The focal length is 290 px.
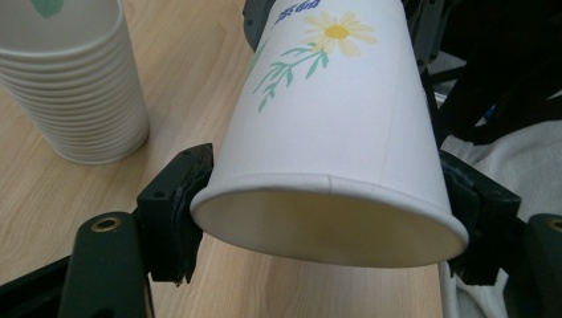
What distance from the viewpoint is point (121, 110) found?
189mm

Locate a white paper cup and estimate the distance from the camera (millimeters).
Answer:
(338, 133), 62 millimeters

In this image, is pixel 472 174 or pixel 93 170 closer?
pixel 472 174

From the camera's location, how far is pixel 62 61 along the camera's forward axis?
0.460 ft

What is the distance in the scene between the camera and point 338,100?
0.07 metres

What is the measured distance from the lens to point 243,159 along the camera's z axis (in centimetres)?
6.7

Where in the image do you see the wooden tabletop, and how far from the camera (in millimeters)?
[192, 73], 284 millimeters

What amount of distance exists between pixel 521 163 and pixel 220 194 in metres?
0.32

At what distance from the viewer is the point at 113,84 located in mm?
170

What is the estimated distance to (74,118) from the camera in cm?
17.2

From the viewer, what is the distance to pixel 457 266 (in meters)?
0.08

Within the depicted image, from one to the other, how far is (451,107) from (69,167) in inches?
14.55

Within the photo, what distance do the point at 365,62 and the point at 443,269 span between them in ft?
0.76

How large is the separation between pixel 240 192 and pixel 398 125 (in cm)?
4.0

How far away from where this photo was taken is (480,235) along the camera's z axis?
0.07 metres

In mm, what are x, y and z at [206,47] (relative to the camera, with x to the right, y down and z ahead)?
(-80, -120, 307)

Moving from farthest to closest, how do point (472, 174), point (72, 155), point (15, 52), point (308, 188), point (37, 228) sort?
point (72, 155) → point (37, 228) → point (15, 52) → point (472, 174) → point (308, 188)

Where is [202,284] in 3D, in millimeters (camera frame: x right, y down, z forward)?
(-52, 83, 190)

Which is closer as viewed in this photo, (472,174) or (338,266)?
(472,174)
